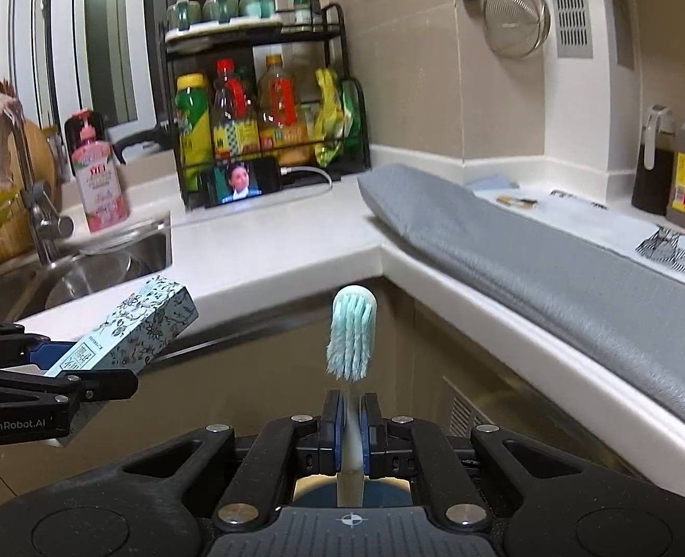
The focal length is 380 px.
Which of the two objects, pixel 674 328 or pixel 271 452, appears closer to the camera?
pixel 271 452

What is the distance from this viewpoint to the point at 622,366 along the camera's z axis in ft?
0.63

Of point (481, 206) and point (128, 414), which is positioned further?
point (481, 206)

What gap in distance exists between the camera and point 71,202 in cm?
71.7

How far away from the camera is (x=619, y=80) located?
478 mm

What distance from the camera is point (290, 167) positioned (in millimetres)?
766

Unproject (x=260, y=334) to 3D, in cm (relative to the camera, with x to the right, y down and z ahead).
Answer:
(-8.9, 5.9, 41.1)

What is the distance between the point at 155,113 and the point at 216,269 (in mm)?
637

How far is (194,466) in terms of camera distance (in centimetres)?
6.8

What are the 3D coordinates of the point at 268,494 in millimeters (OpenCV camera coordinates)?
(-13, 37, 60)

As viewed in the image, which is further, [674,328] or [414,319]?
[414,319]

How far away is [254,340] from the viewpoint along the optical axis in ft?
1.35

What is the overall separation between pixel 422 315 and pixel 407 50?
1.607ft

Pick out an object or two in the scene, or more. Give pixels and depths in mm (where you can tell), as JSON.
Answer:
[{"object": "white mat", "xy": [678, 255], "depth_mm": 321}, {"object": "toothbrush", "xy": [352, 340]}, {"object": "grey mat", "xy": [590, 286], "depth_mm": 271}]

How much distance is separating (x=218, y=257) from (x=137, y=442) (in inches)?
9.36

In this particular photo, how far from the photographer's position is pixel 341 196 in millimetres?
645

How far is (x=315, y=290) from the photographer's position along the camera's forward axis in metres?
0.42

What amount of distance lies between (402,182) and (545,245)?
19.2 centimetres
